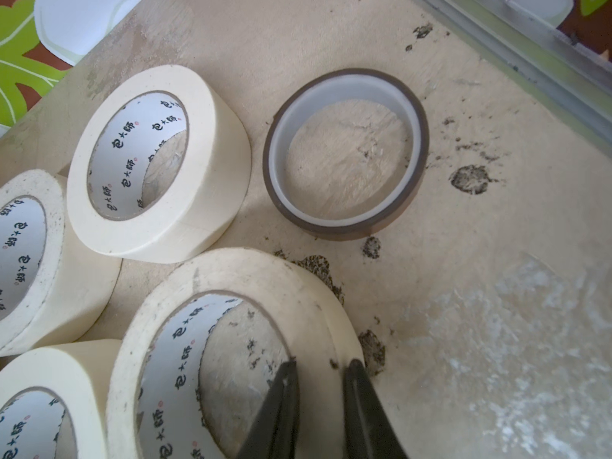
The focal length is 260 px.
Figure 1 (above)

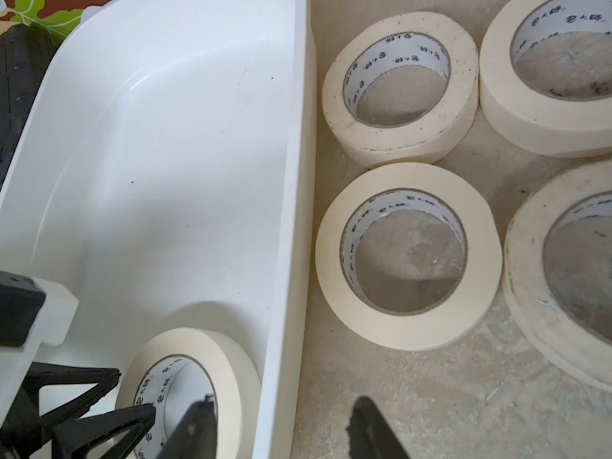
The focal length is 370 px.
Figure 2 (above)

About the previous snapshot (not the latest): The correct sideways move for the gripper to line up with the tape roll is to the left.
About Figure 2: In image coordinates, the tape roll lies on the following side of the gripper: right.
